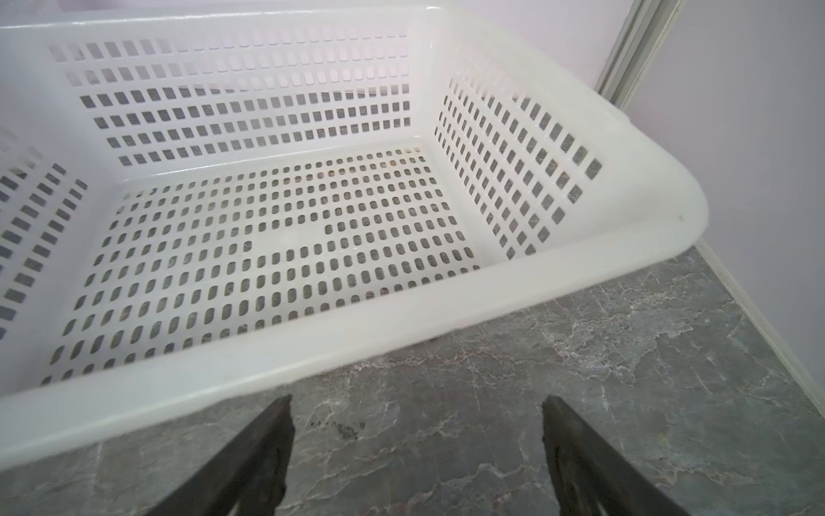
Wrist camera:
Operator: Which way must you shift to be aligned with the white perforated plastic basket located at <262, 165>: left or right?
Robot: It's left for the white perforated plastic basket located at <262, 165>.
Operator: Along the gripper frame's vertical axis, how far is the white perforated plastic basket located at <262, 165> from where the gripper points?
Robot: For the arm to point straight at the white perforated plastic basket located at <262, 165>, its up/down shift in the end effector's frame is 1.3 inches up.
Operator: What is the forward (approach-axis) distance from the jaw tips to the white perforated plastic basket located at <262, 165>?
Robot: Approximately 8.1 inches.
